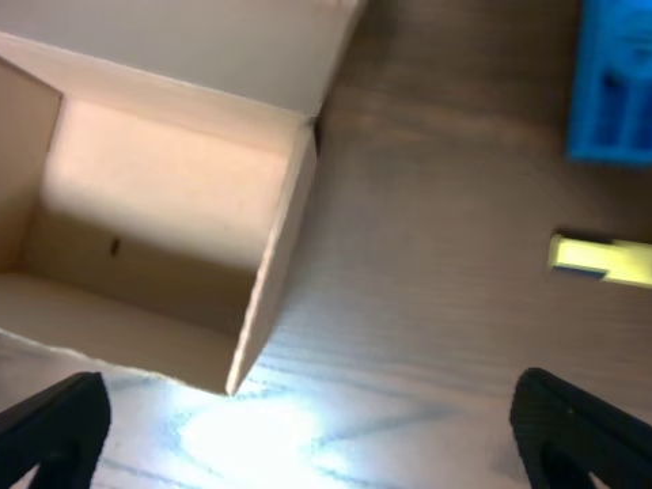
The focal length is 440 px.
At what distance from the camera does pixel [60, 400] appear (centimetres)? 7.6 cm
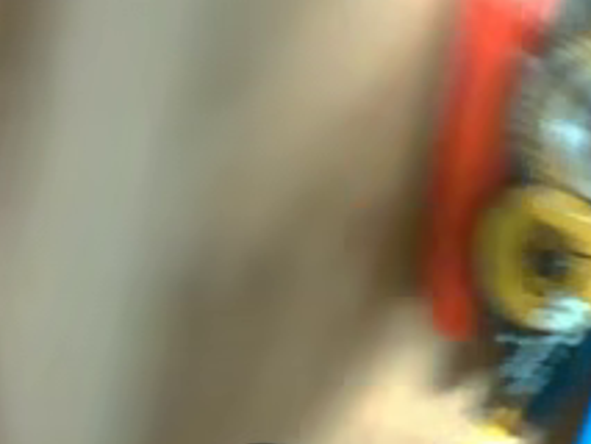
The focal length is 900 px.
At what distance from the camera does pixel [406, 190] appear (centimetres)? 20.9 cm
